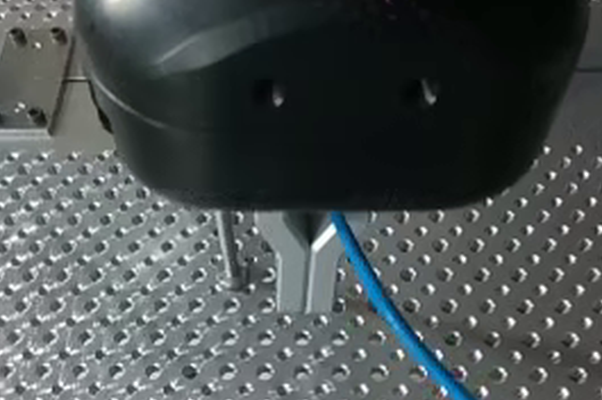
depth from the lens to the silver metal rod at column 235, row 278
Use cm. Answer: 39.5 cm
